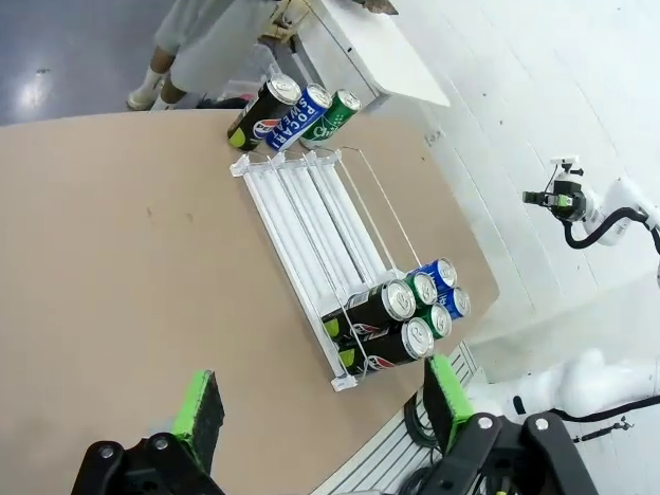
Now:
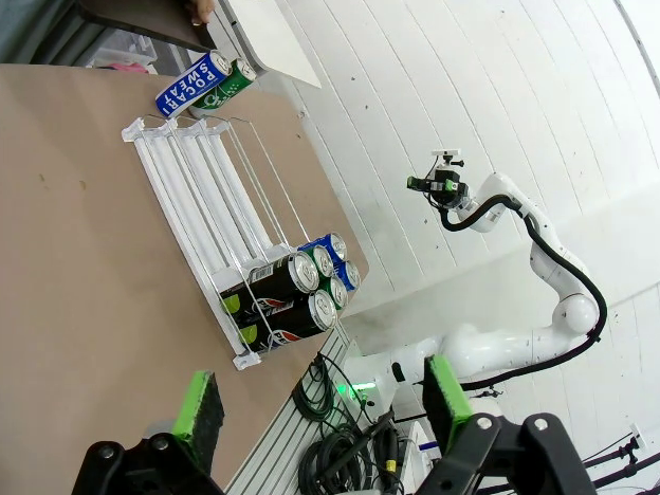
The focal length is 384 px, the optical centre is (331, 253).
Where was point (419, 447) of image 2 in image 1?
hidden
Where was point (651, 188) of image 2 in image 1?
out of view
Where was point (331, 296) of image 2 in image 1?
[430, 324]
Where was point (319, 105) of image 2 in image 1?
[454, 123]
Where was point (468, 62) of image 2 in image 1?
[594, 68]
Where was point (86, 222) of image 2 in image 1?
[192, 251]
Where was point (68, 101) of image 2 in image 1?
[175, 142]
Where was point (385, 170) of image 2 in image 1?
[524, 188]
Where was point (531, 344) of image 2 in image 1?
[655, 376]
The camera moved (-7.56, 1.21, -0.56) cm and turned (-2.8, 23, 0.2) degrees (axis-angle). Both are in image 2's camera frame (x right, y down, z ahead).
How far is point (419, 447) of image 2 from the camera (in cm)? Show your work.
Same point in image 1: hidden, so can't triangulate
Estimated depth ~ 114.1 cm
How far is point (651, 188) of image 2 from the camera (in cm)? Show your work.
Same point in image 1: out of view, so can't triangulate
Estimated depth ~ 155.4 cm
